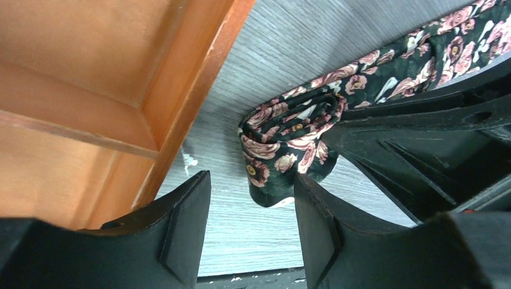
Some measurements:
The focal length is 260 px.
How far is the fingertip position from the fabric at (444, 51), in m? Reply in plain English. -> Straight-line range from the fingertips to the fabric at (444, 51): 0.197 m.
